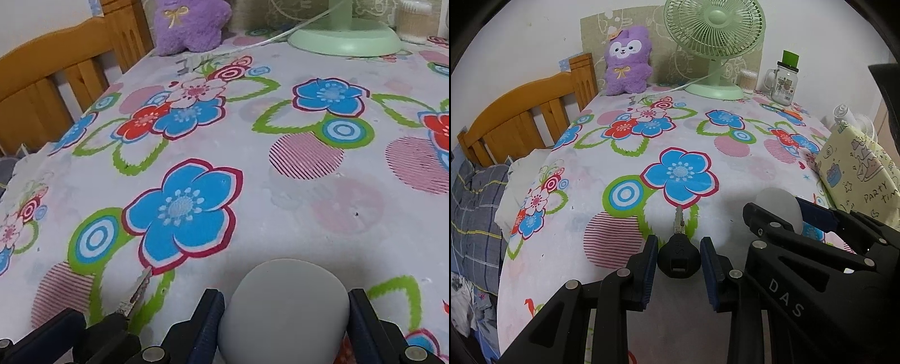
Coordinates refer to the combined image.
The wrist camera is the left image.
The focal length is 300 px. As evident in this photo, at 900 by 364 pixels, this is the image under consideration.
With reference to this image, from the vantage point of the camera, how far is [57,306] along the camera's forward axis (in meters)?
0.162

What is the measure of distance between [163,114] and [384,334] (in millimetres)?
285

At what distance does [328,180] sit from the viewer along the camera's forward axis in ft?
0.609

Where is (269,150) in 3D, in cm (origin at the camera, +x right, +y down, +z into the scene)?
(3.3, -2.3, 22.0)

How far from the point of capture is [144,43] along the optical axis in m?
0.534

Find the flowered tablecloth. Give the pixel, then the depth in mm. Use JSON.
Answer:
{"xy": [316, 191], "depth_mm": 182}

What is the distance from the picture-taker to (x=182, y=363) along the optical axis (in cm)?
7.2

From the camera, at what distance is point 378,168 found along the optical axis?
0.607 ft

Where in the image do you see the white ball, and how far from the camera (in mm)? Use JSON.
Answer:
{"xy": [283, 325], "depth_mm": 95}

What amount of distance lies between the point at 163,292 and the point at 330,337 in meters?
0.097

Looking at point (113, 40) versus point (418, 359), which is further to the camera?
point (113, 40)

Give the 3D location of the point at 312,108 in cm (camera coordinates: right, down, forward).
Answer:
(7.7, -6.9, 25.6)

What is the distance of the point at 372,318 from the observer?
0.082 metres

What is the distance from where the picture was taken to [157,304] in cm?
14.9

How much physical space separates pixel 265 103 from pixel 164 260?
177mm

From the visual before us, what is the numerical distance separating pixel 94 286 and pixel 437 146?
0.266 meters

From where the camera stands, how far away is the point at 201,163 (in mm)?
228

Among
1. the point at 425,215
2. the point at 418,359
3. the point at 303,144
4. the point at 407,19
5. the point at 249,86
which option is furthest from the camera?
the point at 407,19
